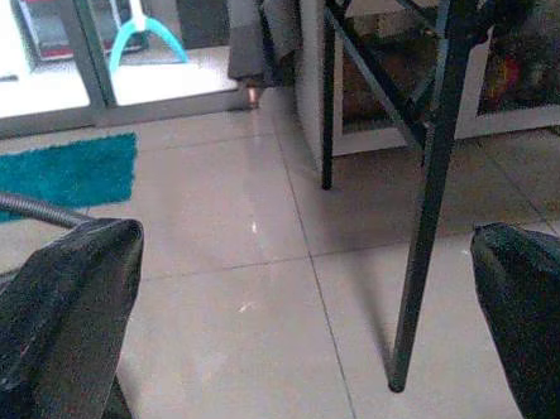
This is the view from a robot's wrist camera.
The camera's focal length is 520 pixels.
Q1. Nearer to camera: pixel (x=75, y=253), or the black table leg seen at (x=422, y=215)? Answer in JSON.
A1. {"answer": "pixel (x=75, y=253)"}

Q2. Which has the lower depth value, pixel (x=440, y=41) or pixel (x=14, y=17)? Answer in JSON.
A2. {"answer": "pixel (x=440, y=41)"}

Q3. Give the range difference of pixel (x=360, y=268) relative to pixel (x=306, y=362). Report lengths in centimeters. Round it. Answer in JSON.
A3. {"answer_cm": 15}

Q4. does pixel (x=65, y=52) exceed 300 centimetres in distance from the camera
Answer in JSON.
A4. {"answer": false}

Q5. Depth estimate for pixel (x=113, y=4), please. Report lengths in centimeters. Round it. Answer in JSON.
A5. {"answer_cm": 139}

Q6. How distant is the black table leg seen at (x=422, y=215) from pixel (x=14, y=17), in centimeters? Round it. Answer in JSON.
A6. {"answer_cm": 131}

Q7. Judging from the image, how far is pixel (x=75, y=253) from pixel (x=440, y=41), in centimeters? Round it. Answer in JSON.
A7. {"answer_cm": 51}

